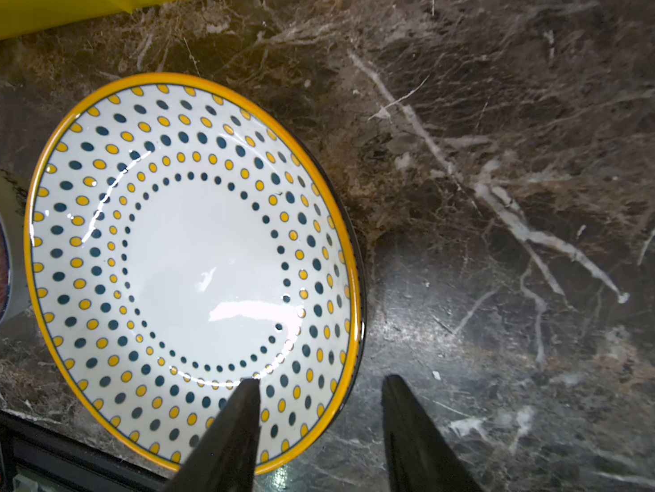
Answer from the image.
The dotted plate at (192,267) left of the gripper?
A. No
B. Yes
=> B
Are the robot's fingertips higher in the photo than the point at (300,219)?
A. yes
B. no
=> B
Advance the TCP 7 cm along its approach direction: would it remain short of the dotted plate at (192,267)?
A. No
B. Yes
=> B
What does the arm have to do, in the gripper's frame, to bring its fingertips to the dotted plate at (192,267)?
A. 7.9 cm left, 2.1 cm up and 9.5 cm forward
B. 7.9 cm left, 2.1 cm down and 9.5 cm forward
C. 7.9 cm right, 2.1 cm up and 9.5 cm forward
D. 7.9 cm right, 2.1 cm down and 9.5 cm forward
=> B
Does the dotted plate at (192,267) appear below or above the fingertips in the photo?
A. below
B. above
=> B
